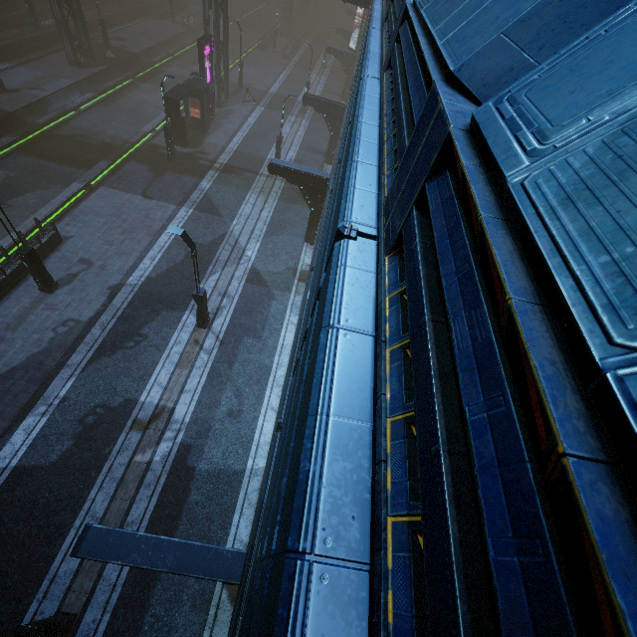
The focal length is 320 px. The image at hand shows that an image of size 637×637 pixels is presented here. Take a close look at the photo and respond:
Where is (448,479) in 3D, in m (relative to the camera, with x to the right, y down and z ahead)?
(0.49, 0.61, 1.21)

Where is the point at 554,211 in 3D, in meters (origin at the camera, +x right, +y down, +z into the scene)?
(0.85, -0.38, 1.14)

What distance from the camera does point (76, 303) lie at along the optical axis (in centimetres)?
1552

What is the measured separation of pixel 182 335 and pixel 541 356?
16.5 metres

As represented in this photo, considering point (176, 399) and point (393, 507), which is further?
point (176, 399)

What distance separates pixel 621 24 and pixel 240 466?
1404 cm

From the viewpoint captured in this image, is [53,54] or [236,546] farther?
[53,54]

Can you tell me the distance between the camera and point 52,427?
1211cm

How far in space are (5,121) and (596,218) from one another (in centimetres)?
3631

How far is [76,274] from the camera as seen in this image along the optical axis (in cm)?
1653

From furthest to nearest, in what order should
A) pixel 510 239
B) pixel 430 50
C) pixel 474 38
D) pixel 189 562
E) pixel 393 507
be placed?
pixel 189 562
pixel 430 50
pixel 474 38
pixel 393 507
pixel 510 239

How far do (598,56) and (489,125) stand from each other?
1.56 feet

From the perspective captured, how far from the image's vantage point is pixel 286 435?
391 centimetres

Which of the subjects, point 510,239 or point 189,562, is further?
point 189,562

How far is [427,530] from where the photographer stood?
123 cm

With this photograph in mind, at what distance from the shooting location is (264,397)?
47.8 ft

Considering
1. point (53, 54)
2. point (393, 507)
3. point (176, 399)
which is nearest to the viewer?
point (393, 507)

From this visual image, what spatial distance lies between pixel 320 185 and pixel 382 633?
766 inches

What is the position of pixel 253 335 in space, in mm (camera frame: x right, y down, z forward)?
(-3374, 901, 16484)

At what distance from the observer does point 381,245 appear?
3.10m

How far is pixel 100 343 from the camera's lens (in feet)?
47.6

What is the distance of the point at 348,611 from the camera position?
151cm

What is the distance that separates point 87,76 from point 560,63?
43049mm
